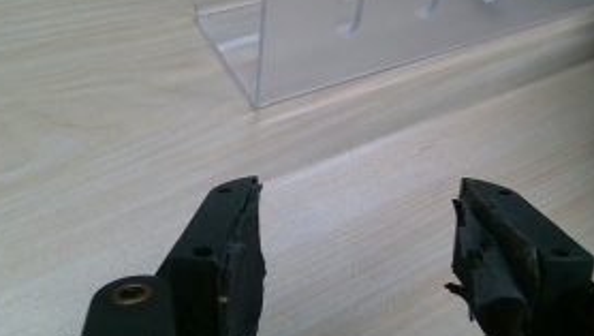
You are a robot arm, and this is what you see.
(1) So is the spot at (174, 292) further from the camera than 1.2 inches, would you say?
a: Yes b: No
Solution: a
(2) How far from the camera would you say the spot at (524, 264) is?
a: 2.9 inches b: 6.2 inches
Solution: a
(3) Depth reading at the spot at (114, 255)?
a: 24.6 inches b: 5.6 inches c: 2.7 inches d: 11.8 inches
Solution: b
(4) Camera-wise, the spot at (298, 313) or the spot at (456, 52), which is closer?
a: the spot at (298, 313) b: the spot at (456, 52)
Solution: a
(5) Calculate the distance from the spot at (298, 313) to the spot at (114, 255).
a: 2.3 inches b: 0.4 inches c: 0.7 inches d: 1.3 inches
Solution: a
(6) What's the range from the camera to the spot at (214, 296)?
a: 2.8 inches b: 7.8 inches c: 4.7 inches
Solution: a
